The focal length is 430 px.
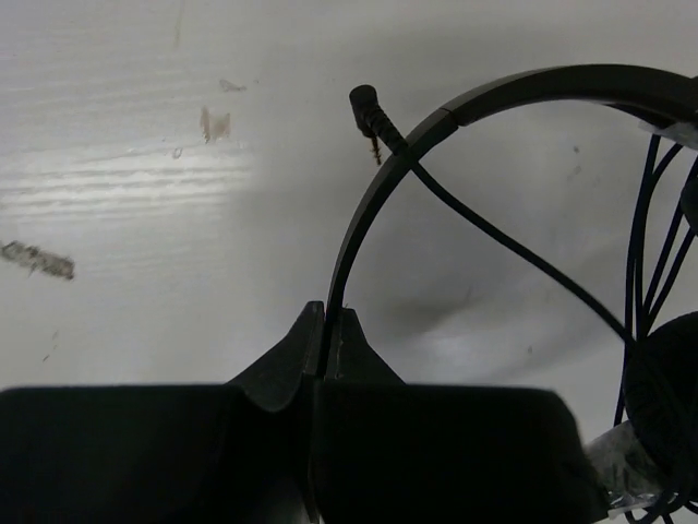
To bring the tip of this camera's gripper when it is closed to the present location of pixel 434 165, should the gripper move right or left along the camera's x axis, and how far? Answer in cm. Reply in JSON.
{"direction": "right", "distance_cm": 4.7}

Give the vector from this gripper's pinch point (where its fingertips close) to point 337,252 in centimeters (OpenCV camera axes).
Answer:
(0.1, -2.3, 5.8)

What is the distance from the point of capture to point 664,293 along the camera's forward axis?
0.24 meters

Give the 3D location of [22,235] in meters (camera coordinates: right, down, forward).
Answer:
(-0.141, -0.013, 0.183)

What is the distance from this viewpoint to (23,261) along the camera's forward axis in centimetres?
18.6

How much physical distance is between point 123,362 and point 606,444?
0.704 ft

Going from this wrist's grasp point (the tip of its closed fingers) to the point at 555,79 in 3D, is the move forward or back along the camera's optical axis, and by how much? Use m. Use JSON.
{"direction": "back", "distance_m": 0.048}

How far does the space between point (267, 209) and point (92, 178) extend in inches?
2.95

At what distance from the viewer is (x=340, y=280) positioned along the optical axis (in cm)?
12.9

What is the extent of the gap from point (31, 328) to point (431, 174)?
0.20 metres

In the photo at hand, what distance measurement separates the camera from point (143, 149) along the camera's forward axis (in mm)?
181

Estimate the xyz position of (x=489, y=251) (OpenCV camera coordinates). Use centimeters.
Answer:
(7.2, -0.7, 22.0)

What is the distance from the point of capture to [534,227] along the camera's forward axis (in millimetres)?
220

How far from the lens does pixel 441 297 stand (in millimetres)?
223

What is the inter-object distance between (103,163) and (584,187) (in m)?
0.23

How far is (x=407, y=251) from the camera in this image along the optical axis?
213 millimetres

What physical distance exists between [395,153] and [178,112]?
111 mm

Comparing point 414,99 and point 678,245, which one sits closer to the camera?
point 414,99

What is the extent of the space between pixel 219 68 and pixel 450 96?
102 millimetres

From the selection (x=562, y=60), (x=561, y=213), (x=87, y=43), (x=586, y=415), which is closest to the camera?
(x=87, y=43)

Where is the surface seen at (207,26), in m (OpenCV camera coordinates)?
(-0.057, -0.097, 0.172)

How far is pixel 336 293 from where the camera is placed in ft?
0.43

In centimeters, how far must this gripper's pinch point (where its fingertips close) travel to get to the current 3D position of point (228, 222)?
7.6

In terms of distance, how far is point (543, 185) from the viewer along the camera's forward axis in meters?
0.21

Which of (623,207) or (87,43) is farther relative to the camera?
(623,207)

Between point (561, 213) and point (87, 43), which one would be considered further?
point (561, 213)

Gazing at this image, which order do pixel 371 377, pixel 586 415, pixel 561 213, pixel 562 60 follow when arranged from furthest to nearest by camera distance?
pixel 586 415
pixel 561 213
pixel 562 60
pixel 371 377
